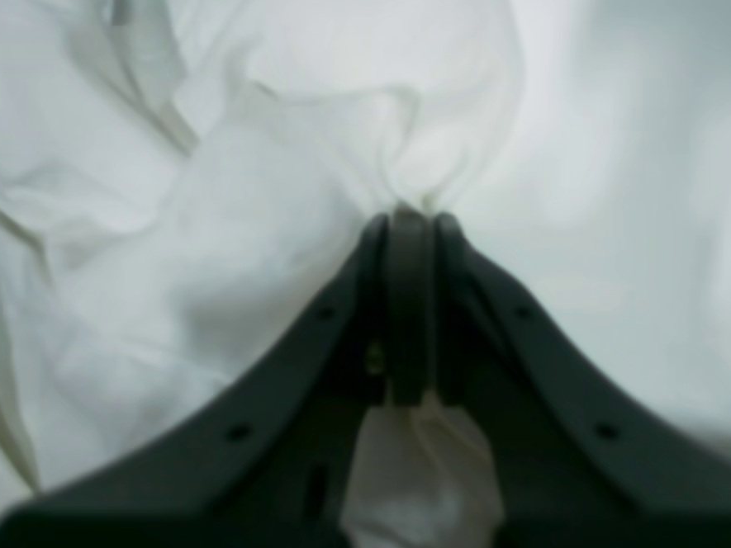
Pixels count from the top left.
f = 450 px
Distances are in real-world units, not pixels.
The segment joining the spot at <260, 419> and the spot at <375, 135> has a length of 9 centimeters.
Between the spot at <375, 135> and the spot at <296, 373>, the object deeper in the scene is the spot at <375, 135>.
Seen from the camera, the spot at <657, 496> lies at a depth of 4 centimeters.
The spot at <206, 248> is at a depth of 14 centimeters.
